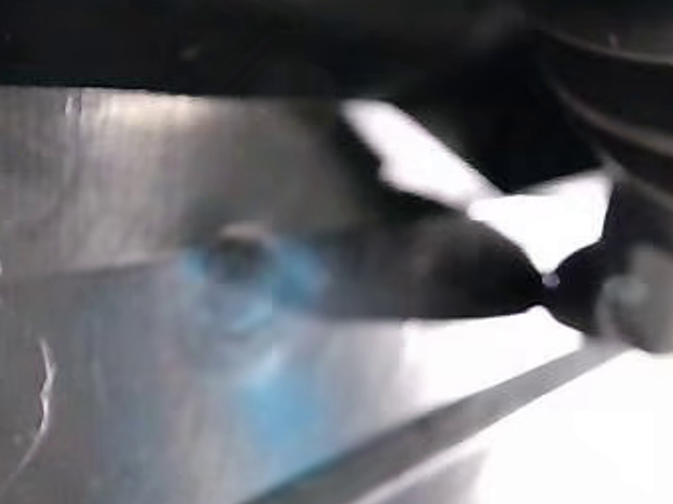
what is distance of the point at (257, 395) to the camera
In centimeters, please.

10.4

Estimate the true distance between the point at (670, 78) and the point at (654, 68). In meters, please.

0.002

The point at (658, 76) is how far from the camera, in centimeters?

7.6

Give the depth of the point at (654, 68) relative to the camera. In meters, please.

0.075

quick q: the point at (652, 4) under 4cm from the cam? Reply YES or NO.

NO

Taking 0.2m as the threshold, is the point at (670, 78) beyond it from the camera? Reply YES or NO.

NO

